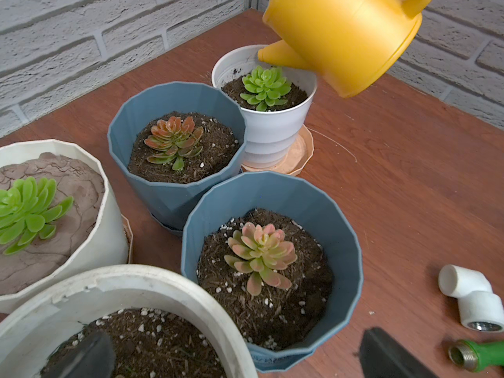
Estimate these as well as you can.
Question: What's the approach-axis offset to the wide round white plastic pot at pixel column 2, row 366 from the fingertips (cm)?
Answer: I'd say 3.1cm.

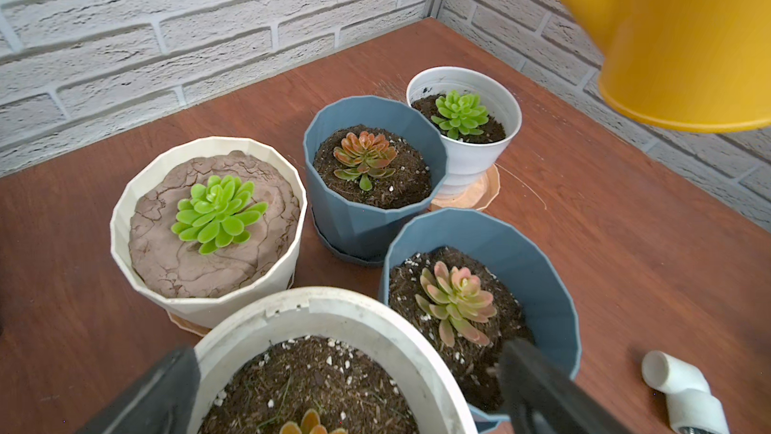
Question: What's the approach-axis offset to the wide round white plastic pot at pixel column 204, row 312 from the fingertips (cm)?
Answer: I'd say 9.2cm.

